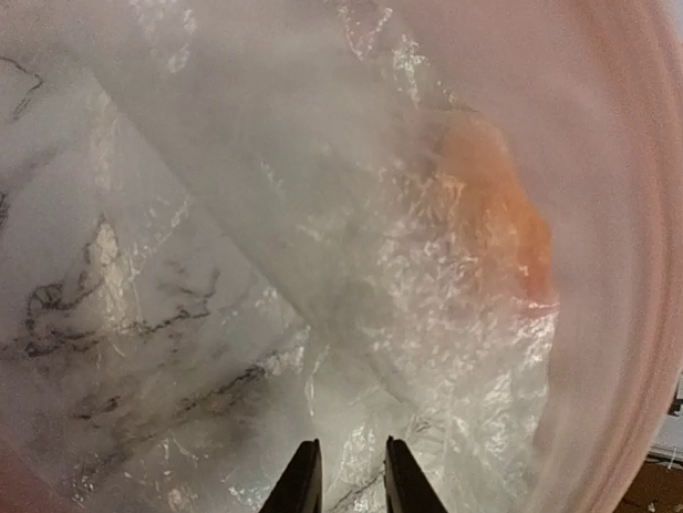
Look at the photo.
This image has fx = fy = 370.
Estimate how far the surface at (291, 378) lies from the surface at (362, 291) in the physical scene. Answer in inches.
Looks like 1.5 in.

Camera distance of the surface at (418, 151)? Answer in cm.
About 14.0 cm from the camera.

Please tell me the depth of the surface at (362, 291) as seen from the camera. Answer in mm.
126 mm, roughly.

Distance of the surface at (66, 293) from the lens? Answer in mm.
It's about 67 mm away.

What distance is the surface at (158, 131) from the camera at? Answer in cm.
Roughly 7.9 cm.

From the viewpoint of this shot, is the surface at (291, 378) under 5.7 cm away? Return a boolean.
false

